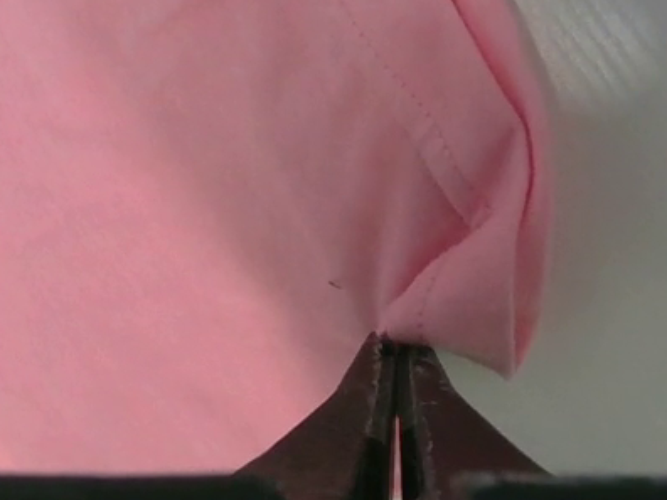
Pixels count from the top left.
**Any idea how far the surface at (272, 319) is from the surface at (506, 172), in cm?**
6.3 cm.

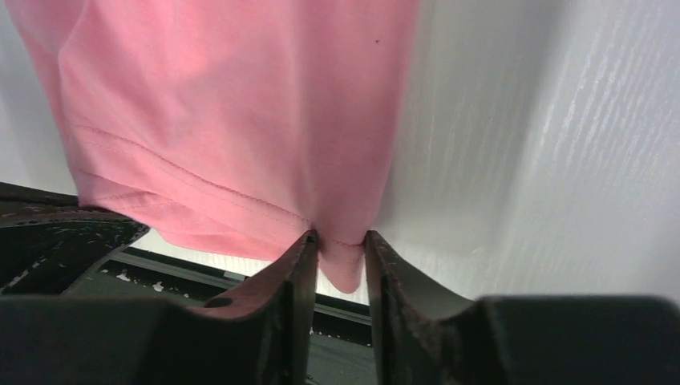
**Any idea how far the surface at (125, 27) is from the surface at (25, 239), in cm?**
9.7 cm.

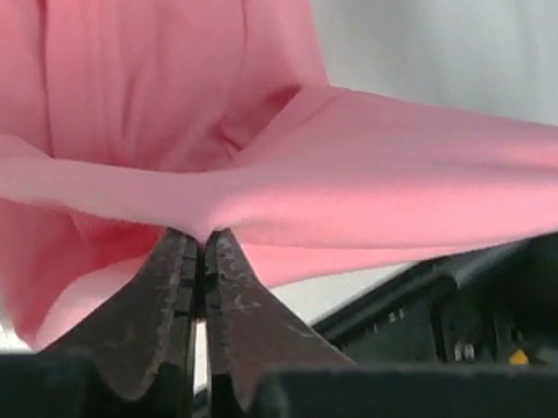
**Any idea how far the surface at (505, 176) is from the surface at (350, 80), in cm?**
22.6 cm.

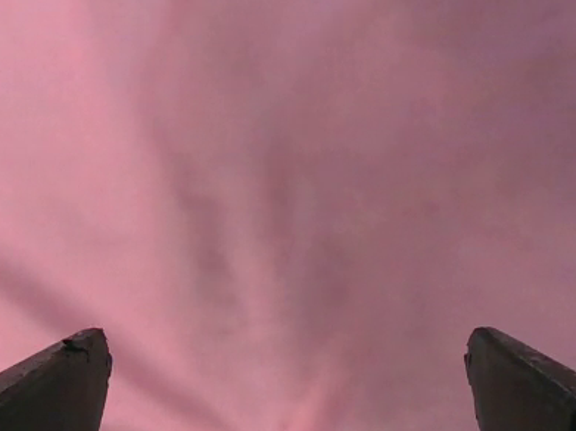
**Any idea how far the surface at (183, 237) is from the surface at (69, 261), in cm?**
4.7 cm.

